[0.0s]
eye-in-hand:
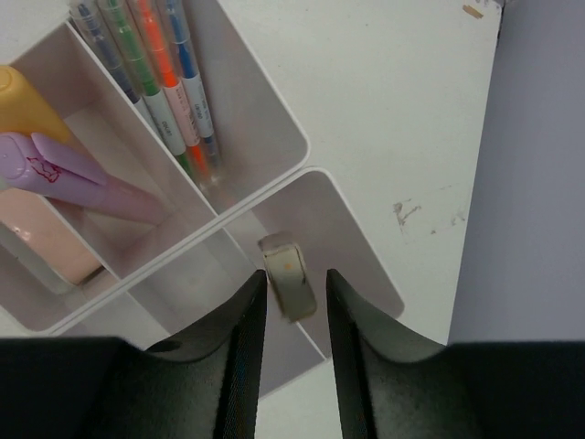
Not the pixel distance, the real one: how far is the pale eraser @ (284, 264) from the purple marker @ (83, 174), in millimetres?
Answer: 99 millimeters.
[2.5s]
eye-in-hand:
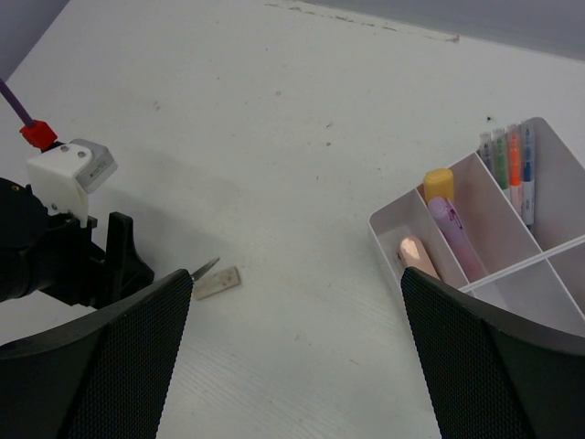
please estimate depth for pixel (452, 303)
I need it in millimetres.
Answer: 101 millimeters.
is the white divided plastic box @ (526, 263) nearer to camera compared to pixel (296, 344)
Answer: Yep.
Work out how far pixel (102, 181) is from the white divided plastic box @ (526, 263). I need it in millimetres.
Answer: 356 millimeters.
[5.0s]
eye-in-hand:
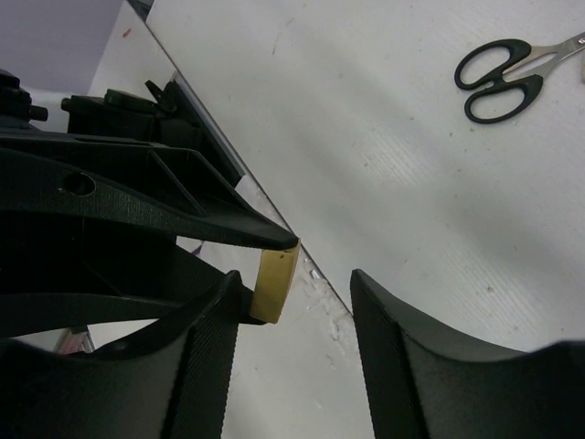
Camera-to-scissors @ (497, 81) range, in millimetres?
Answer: 261 millimeters.
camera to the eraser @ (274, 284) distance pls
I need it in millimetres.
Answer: 143 millimeters.
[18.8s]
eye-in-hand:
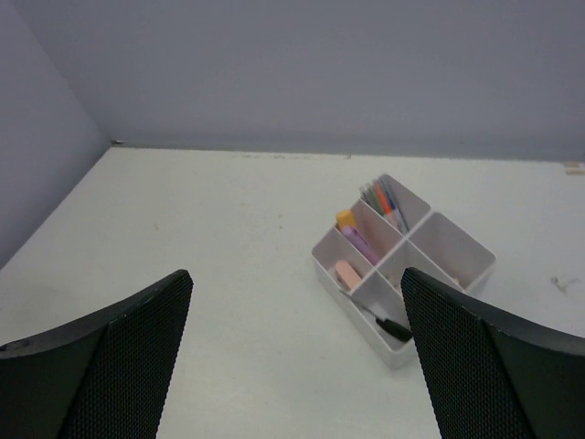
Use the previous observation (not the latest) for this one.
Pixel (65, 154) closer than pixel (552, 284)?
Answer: Yep.
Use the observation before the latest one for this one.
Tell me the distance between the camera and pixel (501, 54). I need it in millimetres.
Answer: 260 millimeters.
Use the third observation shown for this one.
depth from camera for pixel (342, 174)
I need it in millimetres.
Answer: 346 millimeters.
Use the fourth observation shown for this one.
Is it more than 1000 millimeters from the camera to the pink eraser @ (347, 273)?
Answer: Nope.
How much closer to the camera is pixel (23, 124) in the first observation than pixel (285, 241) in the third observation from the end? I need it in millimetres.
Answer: 281 millimeters.
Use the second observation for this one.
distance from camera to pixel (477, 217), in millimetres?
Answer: 331 millimeters.
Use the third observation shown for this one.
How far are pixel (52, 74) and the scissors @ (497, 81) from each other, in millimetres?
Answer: 653 millimeters.
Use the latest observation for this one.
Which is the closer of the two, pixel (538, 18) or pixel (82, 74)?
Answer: Pixel (538, 18).
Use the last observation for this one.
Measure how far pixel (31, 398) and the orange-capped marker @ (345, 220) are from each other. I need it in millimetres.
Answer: 453 millimeters.
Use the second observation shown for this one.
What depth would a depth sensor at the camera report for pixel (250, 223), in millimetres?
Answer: 432 millimeters.
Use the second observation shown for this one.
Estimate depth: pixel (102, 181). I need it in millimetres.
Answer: 324 millimeters.
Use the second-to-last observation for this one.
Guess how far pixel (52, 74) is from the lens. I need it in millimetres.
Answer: 582 millimeters.
